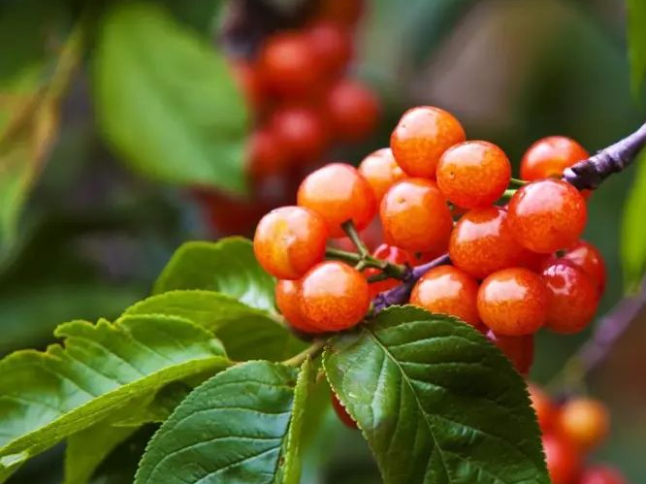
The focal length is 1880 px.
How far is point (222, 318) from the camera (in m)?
0.236
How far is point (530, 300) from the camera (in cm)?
22.0
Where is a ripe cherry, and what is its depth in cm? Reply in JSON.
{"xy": [486, 242], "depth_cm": 22.3}
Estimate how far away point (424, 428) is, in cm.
22.3
